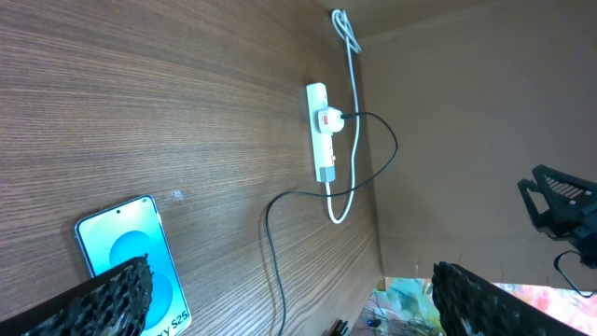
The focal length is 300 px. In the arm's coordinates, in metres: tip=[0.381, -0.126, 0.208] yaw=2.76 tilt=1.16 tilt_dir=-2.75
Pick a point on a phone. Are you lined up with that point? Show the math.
Phone: at (118, 233)
Where the gripper would land if lowered straight down: (23, 254)
Gap right in the image ~ 0.059 m
Gap up in the image ~ 0.016 m
Image right, in the arm's axes = (cos(yaw), sin(yaw)) = (cos(2.76), sin(2.76)) = (-0.928, 0.372)
Image up, in the arm's axes = (-sin(yaw), cos(yaw)) = (-0.372, -0.928)
Move = gap right * image right + gap up * image up = 0.059 * (-0.928, 0.372) + 0.016 * (-0.372, -0.928) = (-0.061, 0.007) m
Target = tip + move = (0.381, -0.126) + (-0.061, 0.007) = (0.320, -0.119) m
Length of the move = sqrt((-0.061)**2 + 0.007**2) = 0.061 m
Lined up (within 0.02 m)? 0.061 >= 0.02, so no
